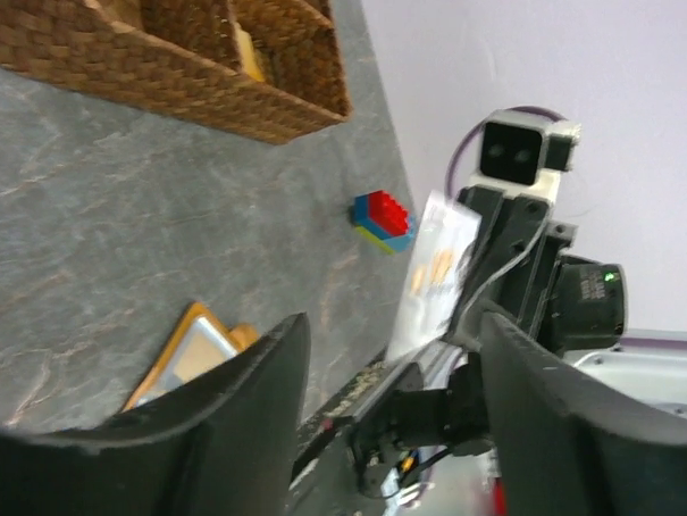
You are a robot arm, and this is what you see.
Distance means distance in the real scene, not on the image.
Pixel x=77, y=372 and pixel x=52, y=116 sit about 15 cm from each other.
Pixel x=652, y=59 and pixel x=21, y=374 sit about 74 cm from each other.
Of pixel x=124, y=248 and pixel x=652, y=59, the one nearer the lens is pixel x=124, y=248.
